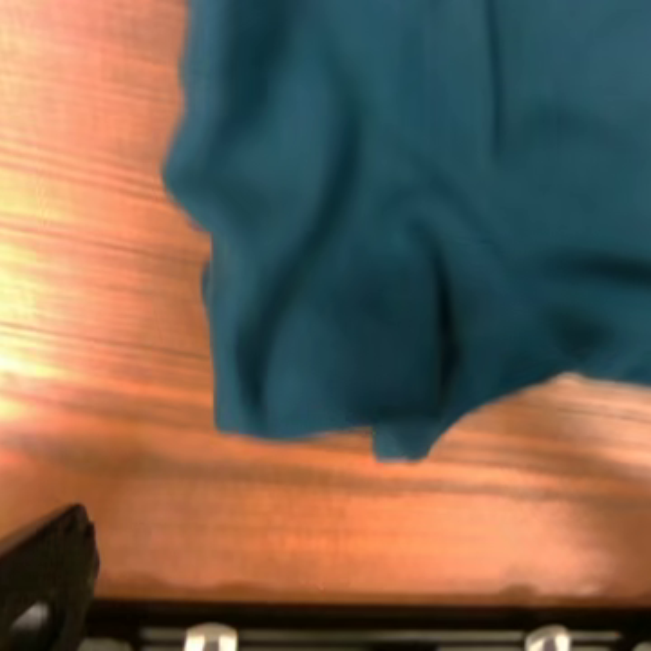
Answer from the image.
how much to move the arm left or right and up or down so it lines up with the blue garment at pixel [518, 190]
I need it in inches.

right: 2.3 inches and up: 0.5 inches

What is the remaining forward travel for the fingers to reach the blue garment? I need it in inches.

7.2 inches

